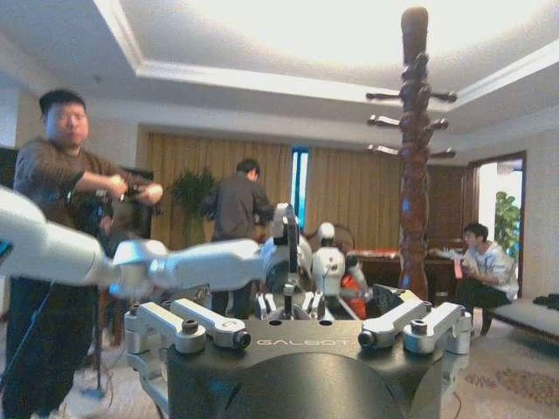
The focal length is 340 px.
(1) Please determine how far apart the point at x=541, y=85 and the point at x=244, y=152 are. In m, please.
Solution: The distance is about 3.52 m.
(2) Camera-wise, the point at x=537, y=332 or the point at x=244, y=152, which is closer?
Solution: The point at x=537, y=332, I think.
(3) What's the depth to the point at x=541, y=85 in m?
Solution: Around 3.14 m.
(4) Report the point-to-point distance between the point at x=314, y=72 and the point at x=497, y=154. In m, please.
Solution: About 2.80 m apart.
(5) the camera and the point at x=314, y=72 more than 2 m apart? Return a boolean.
Solution: true
(6) How far are the point at x=227, y=47 and the point at x=537, y=332 from each other in m?
Solution: That's roughly 3.69 m.
(7) How far off is the point at x=227, y=47 from whoever took this picture in m?
Solution: 2.95 m or so.
